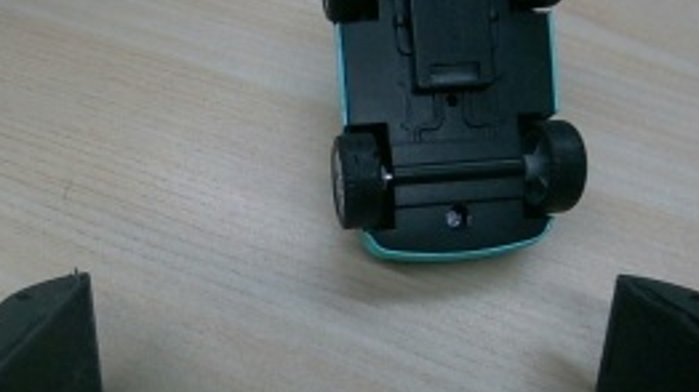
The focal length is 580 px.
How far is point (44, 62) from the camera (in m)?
0.140
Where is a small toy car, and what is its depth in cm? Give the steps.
Location: (460, 169)
Endpoints: (341, 103), (554, 95)
Apparent span = √((554 - 341)² + (103 - 95)²) = 213 px
Actual span ≈ 3.8 cm
Distance from the camera = focal length × actual span / apparent span = 580 × 3.8 / 213 = 10.3 cm
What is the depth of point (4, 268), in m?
0.113
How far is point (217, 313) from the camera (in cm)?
10.8
